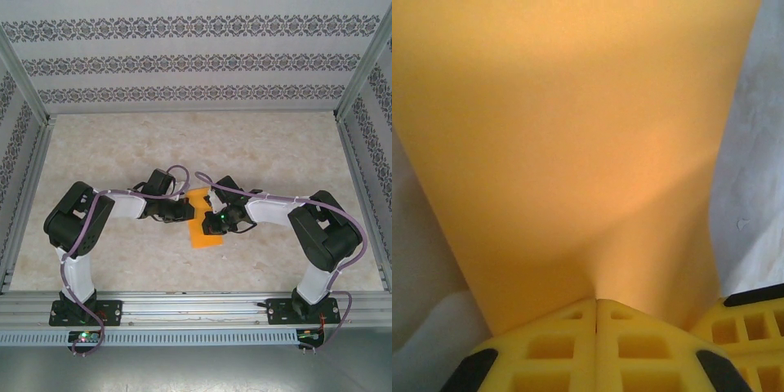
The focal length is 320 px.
Depth to the paper at (x=574, y=139), please.
(a) 0.036 metres
(b) 0.077 metres
Answer: b
Depth estimate for the spot at pixel (x=667, y=248), please.
(a) 0.056 metres
(b) 0.114 metres
(c) 0.027 metres
Answer: b
What's the range from the camera to the spot at pixel (x=437, y=319)?
(a) 0.066 metres
(b) 0.138 metres
(c) 0.032 metres
(d) 0.015 metres
Answer: a
depth check: the spot at pixel (x=434, y=371) vs the spot at pixel (x=613, y=174), which is farther
(a) the spot at pixel (x=434, y=371)
(b) the spot at pixel (x=613, y=174)
Answer: b
How far does the paper at (x=574, y=139) sit from the spot at pixel (x=434, y=371)?
(a) 0.104 metres
(b) 0.033 metres
(c) 0.059 metres
Answer: c
depth from camera for the spot at pixel (x=444, y=258)
(a) 0.035 metres
(b) 0.066 metres
Answer: b
Judge whether the spot at pixel (x=638, y=52) lies more than 0.1 metres away from the camera.
(a) Yes
(b) No
Answer: b
